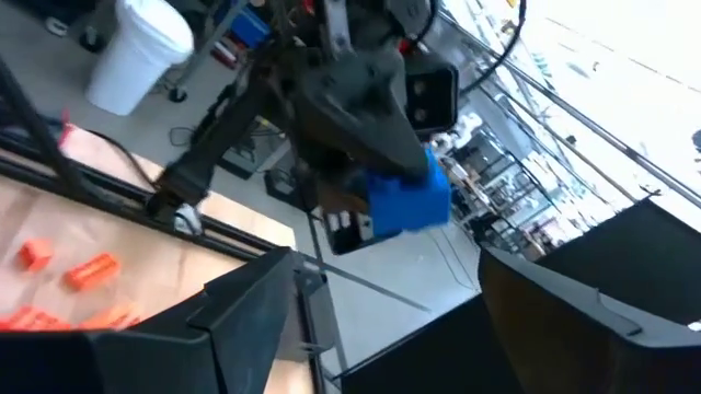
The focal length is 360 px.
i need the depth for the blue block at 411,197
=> Maybe 0.145 metres.
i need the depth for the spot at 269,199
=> Maybe 2.702 metres.
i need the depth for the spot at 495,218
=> Maybe 4.955 metres.
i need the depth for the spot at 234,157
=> Maybe 2.497 metres.
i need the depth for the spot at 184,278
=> Maybe 0.657 metres.
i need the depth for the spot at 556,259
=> Maybe 1.466 metres.
